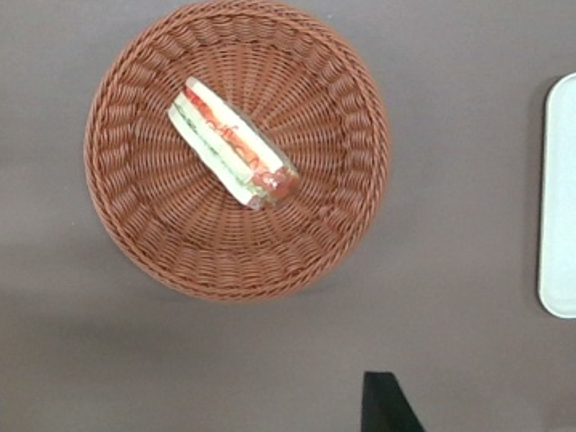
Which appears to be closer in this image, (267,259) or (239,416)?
(267,259)

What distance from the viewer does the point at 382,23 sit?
0.609m

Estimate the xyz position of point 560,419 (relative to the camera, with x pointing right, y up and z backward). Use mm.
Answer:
(295, -221, -719)

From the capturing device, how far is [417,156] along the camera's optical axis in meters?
0.641

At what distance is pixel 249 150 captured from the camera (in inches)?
21.46

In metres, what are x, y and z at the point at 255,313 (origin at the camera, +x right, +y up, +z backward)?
(-0.035, -0.101, -0.653)

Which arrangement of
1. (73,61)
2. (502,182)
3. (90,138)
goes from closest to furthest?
(90,138), (73,61), (502,182)

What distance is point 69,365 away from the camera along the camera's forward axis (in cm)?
64.5

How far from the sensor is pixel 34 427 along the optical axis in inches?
25.73

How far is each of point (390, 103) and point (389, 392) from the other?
520 millimetres

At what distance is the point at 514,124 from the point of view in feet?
2.108

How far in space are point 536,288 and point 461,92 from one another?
0.731 ft

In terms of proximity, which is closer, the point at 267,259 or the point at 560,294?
the point at 267,259

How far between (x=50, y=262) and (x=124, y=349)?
0.390 ft

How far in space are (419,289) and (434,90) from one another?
0.675 ft

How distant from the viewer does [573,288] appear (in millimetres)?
682

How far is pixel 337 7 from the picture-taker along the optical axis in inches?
23.63

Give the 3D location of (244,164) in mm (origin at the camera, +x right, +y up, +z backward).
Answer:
(-39, 46, -545)

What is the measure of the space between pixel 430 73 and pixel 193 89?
23.8cm

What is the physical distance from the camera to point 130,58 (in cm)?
53.6

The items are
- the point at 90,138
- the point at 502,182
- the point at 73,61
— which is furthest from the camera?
the point at 502,182

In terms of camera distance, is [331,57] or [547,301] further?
[547,301]

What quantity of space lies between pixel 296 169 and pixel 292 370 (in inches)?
8.56
